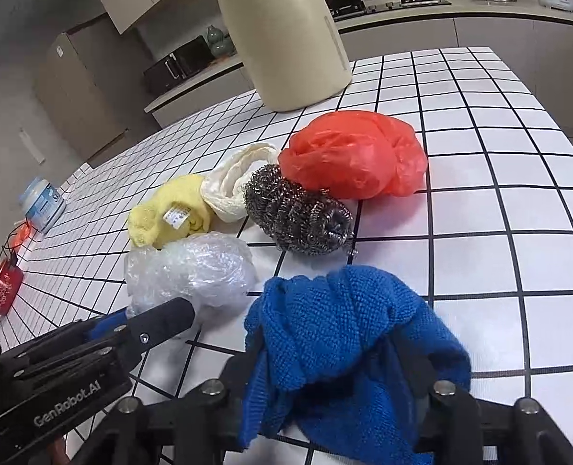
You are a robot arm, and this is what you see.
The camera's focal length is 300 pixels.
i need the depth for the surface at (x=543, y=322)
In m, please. Somewhere near 0.088 metres.
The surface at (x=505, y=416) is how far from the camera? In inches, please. Roughly 2.1 inches from the viewpoint.
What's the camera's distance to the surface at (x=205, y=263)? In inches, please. The surface at (x=205, y=263) sits about 6.2 inches away.
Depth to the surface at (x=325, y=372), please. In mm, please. Looks like 97 millimetres.
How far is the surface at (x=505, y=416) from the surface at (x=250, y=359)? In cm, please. Around 8.3 centimetres, point to point.
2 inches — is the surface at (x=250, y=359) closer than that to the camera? nope
